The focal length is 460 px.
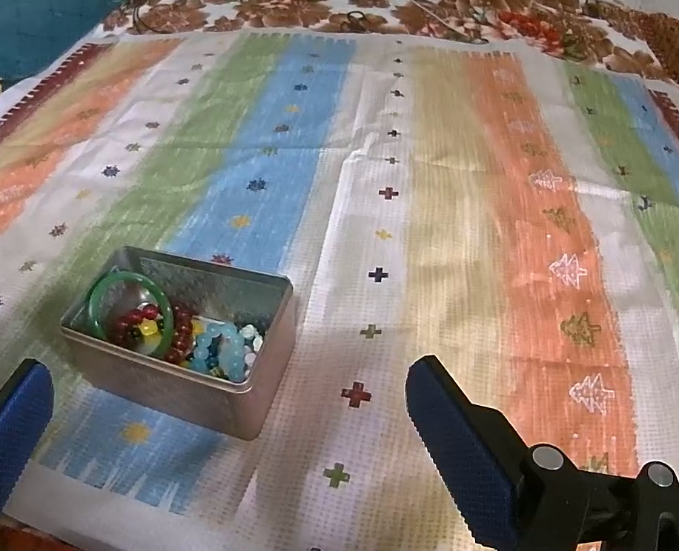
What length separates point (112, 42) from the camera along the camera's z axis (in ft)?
2.65

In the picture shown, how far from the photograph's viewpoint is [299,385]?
1.028ft

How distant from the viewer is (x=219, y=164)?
500 millimetres

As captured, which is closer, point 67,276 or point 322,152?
point 67,276

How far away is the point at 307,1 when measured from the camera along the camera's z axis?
2.867 ft

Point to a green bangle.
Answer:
[101, 288]

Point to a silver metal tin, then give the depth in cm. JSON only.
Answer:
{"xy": [164, 389], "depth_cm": 26.9}

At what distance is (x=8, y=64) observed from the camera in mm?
652

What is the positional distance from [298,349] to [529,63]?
0.68m

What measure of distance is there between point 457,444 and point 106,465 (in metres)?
0.25

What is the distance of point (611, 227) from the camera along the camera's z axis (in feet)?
1.45

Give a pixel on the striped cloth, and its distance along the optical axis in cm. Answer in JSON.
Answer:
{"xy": [498, 217], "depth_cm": 44.3}

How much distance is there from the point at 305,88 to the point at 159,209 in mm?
303

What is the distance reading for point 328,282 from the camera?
0.38 meters

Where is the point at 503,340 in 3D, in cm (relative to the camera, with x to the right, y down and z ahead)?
(13.4, 5.2, 35.0)

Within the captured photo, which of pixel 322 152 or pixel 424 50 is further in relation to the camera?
pixel 424 50

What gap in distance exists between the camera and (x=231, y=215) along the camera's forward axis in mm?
444

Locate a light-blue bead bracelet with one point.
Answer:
[224,351]

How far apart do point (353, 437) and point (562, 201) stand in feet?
1.16

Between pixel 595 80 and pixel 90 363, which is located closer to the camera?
pixel 90 363

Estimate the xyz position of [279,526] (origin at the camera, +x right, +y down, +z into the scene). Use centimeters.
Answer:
(-2.7, 14.7, 23.6)
